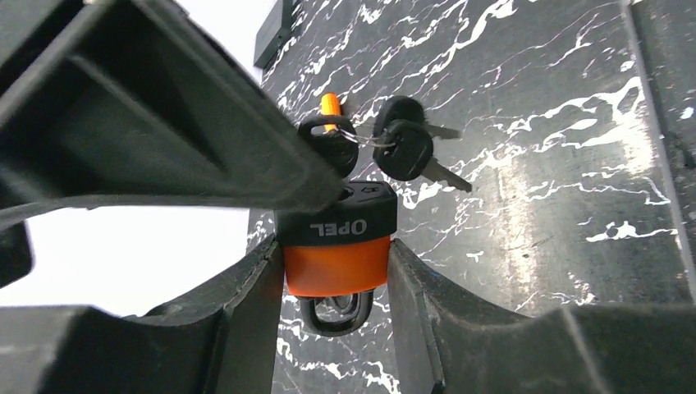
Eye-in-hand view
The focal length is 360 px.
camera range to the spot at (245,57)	880 mm
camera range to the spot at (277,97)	770 mm
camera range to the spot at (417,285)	90 mm
